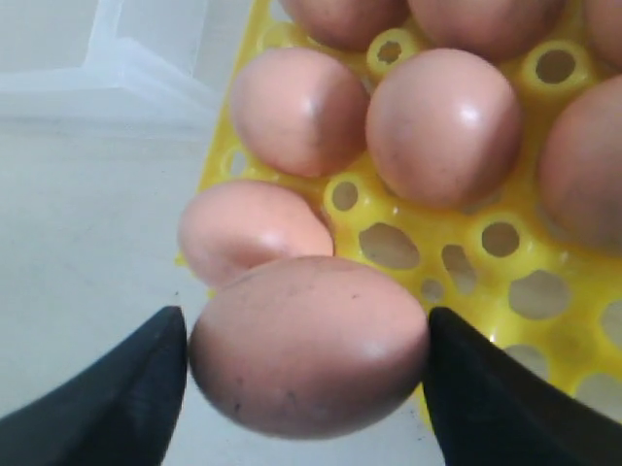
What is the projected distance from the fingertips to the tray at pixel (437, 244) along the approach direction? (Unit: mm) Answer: 27 mm
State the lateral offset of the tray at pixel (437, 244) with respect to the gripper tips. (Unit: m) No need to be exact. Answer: 0.04 m right
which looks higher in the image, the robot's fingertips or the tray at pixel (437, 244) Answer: the tray at pixel (437, 244)
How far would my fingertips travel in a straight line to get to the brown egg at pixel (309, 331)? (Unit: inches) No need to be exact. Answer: 1 in
